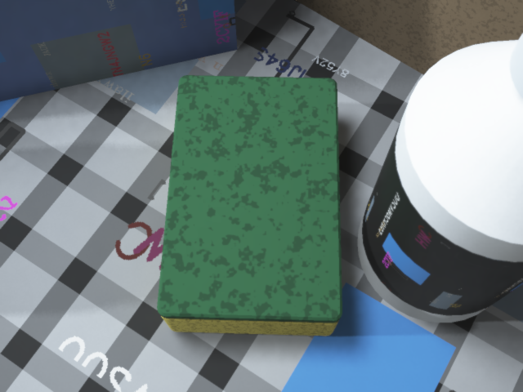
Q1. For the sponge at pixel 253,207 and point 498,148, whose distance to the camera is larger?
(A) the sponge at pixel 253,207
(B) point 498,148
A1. (A) the sponge at pixel 253,207

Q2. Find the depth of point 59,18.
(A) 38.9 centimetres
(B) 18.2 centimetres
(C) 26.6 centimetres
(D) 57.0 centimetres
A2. (C) 26.6 centimetres

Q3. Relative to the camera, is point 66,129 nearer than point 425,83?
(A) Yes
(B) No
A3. (B) No

